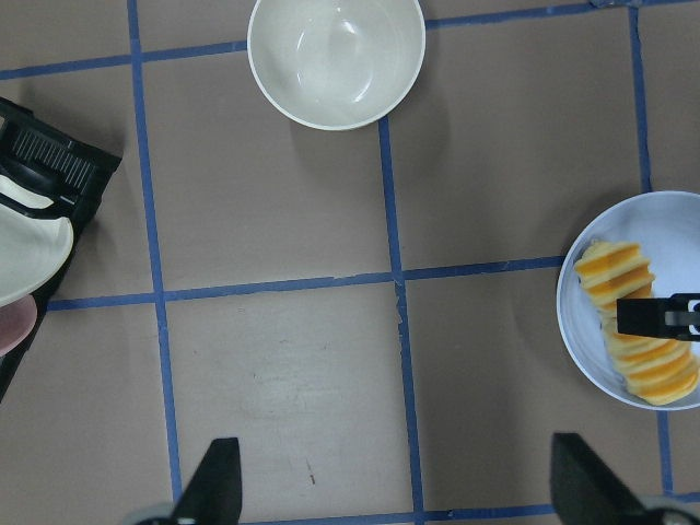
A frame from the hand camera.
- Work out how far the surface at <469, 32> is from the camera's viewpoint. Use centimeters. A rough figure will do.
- About 48 centimeters from the camera.
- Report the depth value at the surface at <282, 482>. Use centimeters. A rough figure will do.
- About 50 centimeters.
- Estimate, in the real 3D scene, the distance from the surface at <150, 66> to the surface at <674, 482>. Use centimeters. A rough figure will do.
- Around 65 centimeters, point to point.
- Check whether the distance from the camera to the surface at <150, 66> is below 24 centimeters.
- No.
